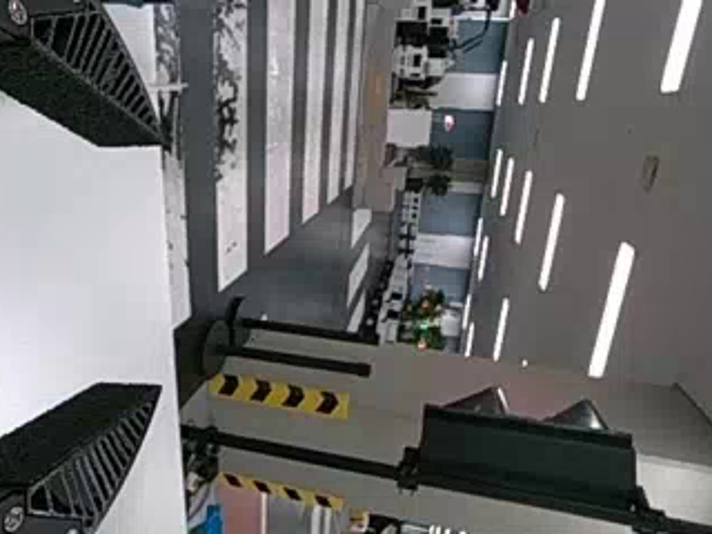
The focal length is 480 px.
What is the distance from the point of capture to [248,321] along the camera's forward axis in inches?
116.85

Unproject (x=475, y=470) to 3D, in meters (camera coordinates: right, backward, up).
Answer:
(0.419, -1.731, -0.723)

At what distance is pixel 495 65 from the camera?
13.20m

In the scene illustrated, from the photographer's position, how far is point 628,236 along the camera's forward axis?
4.00 m

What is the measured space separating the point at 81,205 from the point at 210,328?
216.0 centimetres

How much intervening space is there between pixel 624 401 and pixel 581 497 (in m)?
1.35

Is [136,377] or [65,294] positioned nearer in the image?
[65,294]

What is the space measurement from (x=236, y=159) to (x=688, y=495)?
2.83 metres

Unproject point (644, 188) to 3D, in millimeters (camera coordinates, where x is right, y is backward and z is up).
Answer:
(2225, -3827, 613)

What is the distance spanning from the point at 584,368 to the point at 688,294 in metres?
1.82

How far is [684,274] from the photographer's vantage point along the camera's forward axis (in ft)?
10.18

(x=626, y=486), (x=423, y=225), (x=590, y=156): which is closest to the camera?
(x=626, y=486)

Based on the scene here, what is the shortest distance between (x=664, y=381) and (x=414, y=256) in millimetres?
11893

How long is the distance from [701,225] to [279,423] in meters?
2.75

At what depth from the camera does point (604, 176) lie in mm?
4760

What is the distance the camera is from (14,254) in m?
0.42

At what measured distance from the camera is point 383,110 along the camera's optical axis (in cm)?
737.6

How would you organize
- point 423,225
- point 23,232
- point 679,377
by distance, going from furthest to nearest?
point 423,225 > point 679,377 > point 23,232

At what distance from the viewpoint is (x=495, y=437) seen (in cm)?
174.0

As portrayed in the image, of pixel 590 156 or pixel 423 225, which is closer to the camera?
pixel 590 156

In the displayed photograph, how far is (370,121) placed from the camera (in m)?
6.83

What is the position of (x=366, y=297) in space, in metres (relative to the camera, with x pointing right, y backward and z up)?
(0.183, -9.662, -0.599)

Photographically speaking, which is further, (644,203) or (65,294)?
(644,203)
